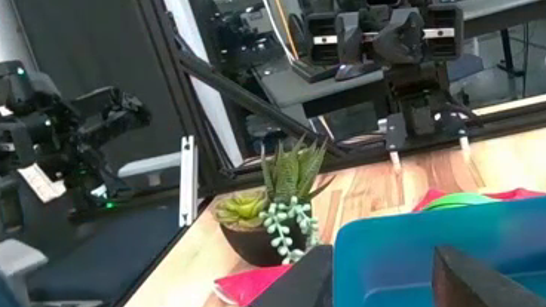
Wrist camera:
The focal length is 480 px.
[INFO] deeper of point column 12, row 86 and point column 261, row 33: Point column 261, row 33
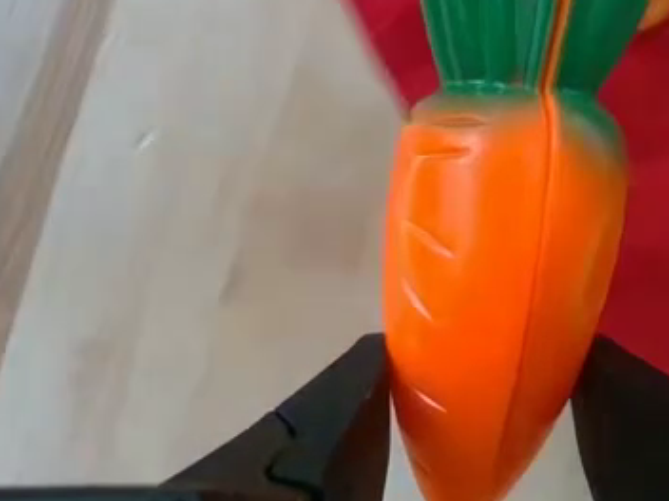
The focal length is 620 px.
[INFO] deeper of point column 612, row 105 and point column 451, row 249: Point column 612, row 105
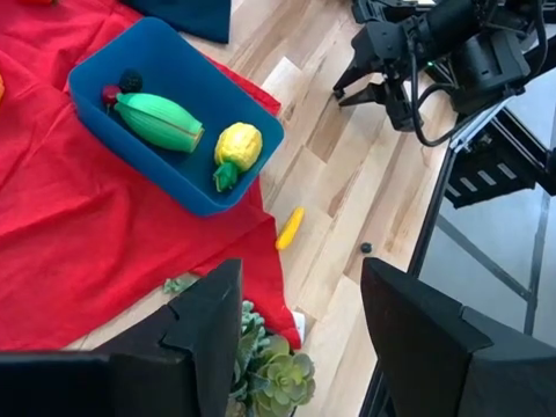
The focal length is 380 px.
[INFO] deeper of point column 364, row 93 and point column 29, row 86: Point column 364, row 93
